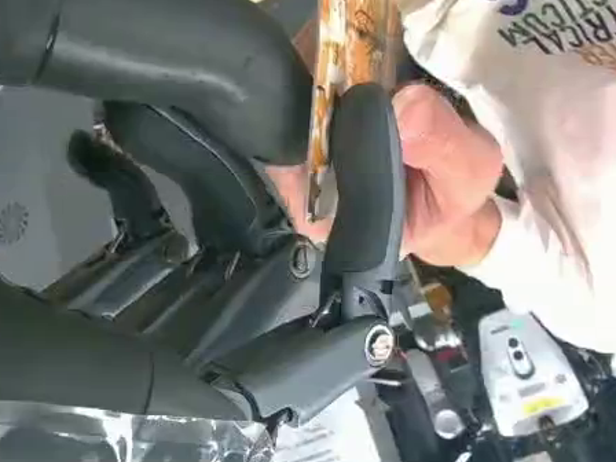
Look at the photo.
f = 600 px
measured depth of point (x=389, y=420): 5.88 m
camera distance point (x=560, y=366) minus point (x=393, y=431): -4.11 m
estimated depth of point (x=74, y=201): 1.39 m
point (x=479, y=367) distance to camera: 1.84 m
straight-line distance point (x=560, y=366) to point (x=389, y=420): 4.39 m
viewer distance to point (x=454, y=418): 1.86 m
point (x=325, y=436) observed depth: 5.76 m
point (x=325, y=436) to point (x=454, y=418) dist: 4.15 m
